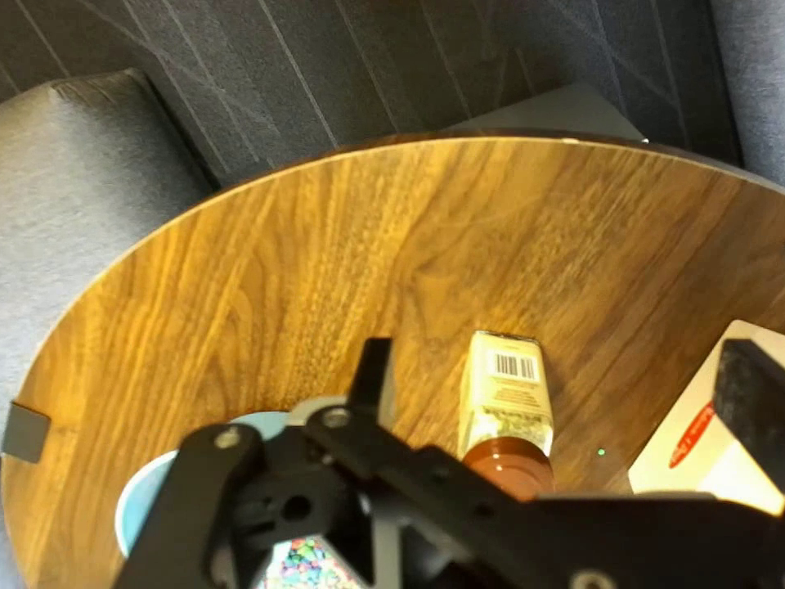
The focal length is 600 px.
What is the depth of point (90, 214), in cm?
107.9
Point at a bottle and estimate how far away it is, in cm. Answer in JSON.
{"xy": [506, 407], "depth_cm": 29.9}
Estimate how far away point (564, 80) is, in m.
1.304
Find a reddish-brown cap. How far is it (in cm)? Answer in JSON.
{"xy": [506, 459], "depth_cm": 27.2}
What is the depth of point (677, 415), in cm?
37.5
